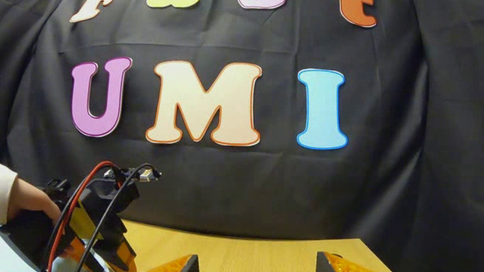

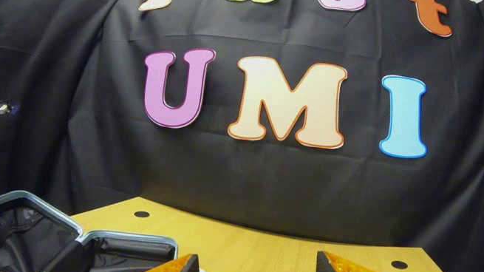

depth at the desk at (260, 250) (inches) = 23.0
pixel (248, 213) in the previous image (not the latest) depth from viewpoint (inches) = 27.4
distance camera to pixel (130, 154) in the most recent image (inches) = 32.7
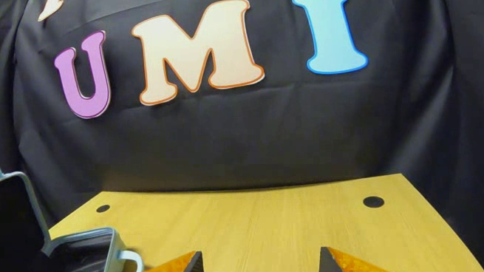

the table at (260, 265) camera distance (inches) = 14.7
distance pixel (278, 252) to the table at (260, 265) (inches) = 2.0
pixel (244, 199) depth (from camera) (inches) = 24.7
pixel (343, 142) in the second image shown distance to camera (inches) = 25.5
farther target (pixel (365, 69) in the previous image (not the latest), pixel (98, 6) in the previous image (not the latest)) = pixel (98, 6) in the previous image (not the latest)
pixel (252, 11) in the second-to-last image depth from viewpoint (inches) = 30.1
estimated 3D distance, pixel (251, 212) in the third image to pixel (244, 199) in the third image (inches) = 2.8
